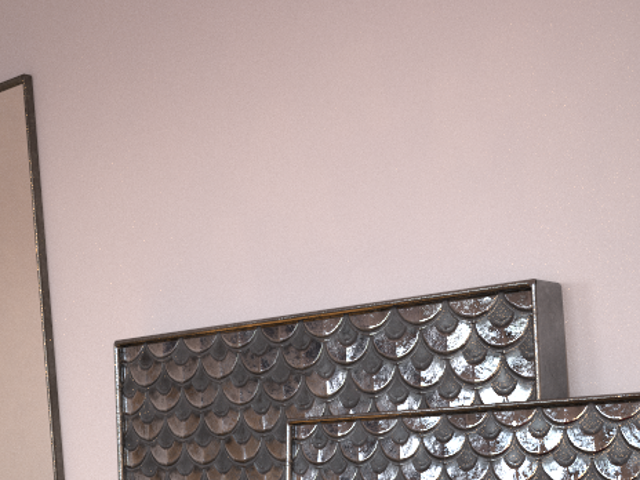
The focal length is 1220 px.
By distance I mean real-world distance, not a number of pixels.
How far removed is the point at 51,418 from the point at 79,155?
0.72 m

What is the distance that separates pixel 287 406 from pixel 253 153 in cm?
62

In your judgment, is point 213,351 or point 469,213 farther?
point 213,351

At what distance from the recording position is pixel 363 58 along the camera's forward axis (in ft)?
8.93

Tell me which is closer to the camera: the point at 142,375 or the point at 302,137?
the point at 302,137

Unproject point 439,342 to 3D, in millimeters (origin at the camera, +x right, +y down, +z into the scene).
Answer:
(239, 204, 2435)

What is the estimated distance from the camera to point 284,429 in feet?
8.84

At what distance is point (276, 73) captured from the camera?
2.89m

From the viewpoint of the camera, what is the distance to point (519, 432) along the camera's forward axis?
2203mm

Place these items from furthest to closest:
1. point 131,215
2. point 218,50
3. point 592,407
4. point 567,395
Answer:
point 131,215
point 218,50
point 567,395
point 592,407

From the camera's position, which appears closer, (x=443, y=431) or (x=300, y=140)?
(x=443, y=431)

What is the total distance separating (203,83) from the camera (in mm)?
3057

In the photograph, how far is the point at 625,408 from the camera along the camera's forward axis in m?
2.06

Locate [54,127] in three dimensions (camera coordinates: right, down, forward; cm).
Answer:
(-72, -30, 345)

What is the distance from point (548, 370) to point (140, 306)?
128 centimetres

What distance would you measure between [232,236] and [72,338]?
0.67 meters

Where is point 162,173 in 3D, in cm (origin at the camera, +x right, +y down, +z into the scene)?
(-39, -16, 315)

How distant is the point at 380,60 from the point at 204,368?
819 mm

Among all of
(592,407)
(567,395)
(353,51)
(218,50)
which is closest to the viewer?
(592,407)

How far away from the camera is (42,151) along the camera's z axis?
137 inches

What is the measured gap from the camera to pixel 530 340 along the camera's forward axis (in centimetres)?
229

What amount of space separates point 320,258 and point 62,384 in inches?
39.5

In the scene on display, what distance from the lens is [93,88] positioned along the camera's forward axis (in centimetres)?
334
